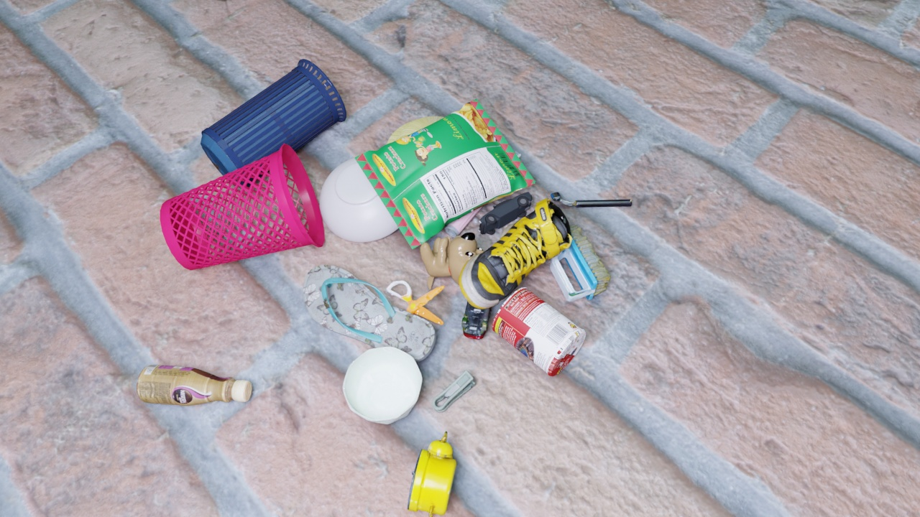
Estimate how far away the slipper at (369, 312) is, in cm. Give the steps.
Edges: (304, 281), (432, 349)
True span parallel to the image plane ≈ 23.2 cm
Span in the image = √((432 − 304)² + (349 − 281)²) = 145 px
Focal length ≈ 660 px
Depth = focal length × true span ÷ span in the image = 660 × 23.2 ÷ 145 = 105.6 cm
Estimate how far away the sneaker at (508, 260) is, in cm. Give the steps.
Edges: (464, 296), (564, 215)
True span parallel to the image plane ≈ 20.1 cm
Span in the image = √((564 − 464)² + (296 − 215)²) = 129 px
Depth = focal length × true span ÷ span in the image = 660 × 20.1 ÷ 129 = 102.8 cm
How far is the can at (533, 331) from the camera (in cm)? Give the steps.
Edges: (502, 302), (573, 358)
True span parallel to the image plane ≈ 13.8 cm
Span in the image = √((573 − 502)² + (358 − 302)²) = 90 px
Depth = focal length × true span ÷ span in the image = 660 × 13.8 ÷ 90 = 101.2 cm
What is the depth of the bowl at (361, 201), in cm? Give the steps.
Edges: (334, 168), (379, 239)
True span parallel to the image plane ≈ 15.0 cm
Span in the image = √((379 − 334)² + (239 − 168)²) = 84 px
Depth = focal length × true span ÷ span in the image = 660 × 15.0 ÷ 84 = 117.9 cm
